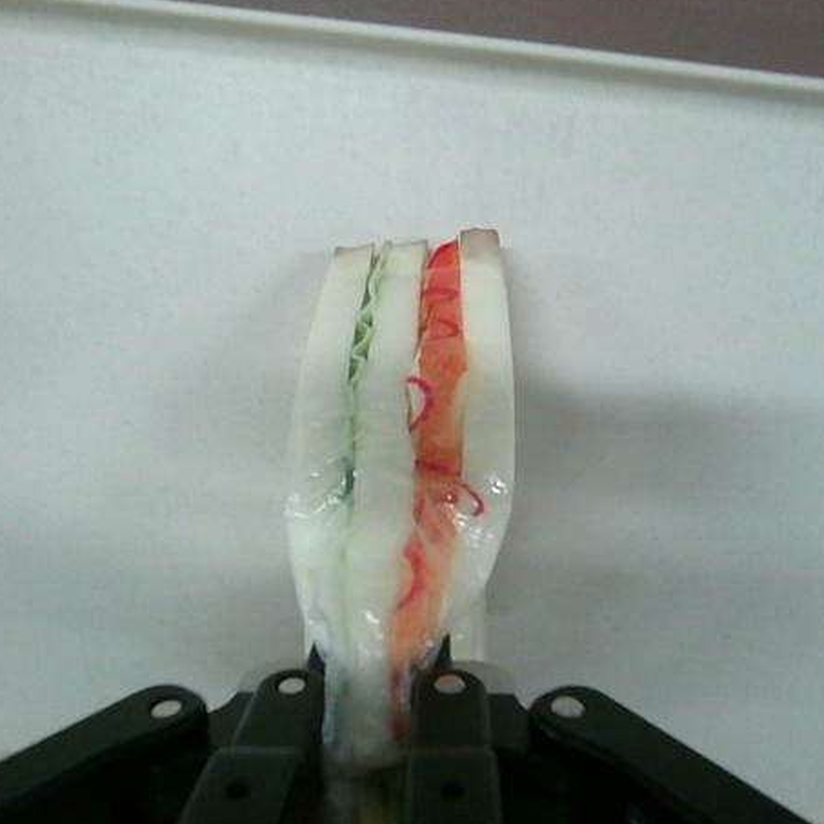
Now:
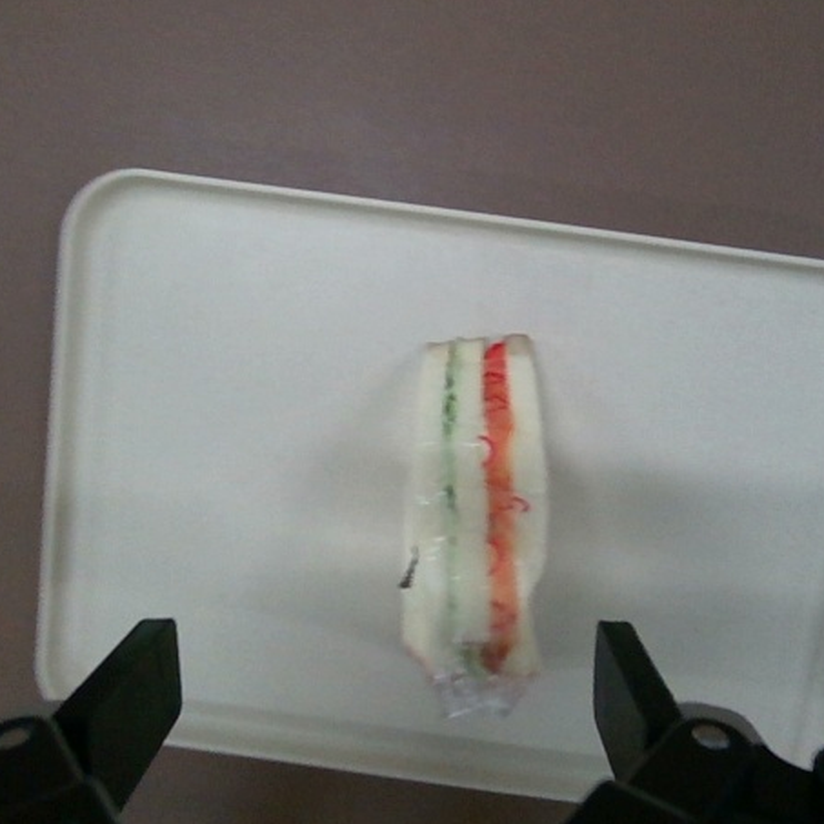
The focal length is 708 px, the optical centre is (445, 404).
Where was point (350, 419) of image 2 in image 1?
[223, 355]
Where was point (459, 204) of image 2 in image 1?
[369, 19]
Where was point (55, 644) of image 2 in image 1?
out of view
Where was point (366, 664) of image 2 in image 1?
hidden
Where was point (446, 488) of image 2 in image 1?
[349, 457]
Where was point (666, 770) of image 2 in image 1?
on the gripper
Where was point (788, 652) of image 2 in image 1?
out of view
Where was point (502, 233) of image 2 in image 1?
[437, 64]
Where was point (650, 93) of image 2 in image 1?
out of view
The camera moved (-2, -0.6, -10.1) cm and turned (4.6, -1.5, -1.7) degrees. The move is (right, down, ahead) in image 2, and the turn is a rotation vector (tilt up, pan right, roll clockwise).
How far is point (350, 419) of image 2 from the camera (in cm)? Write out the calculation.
Same point in image 1: (223, 355)
Lens distortion: small
Without the rotation = (223, 355) rotated by (-4.6, 1.5, 1.7) degrees = (244, 406)
Parallax in x = 244 - 350 = -106 px
Pixels from centre = 244 - 445 = -201 px
Depth = (focal length * move right - pixels from centre * move ahead) / parallax = (708 * (-2) - (-201) * (-10.1)) / (-106) = (-1416 - 2030.1) / (-106) = -3446.1 / (-106) = 32.5 cm
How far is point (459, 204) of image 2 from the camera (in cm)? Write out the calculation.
Same point in image 1: (369, 19)
Lens distortion: small
Without the rotation = (369, 19) rotated by (-4.6, 1.5, 1.7) degrees = (400, 89)
Parallax in y = 89 - 204 = -115 px
Pixels from centre = 89 - 404 = -315 px
Depth = (focal length * move down - pixels from centre * move ahead) / parallax = (708 * (-0.6) - (-315) * (-10.1)) / (-115) = (-424.8 - 3181.5) / (-115) = -3606.3 / (-115) = 31.4 cm
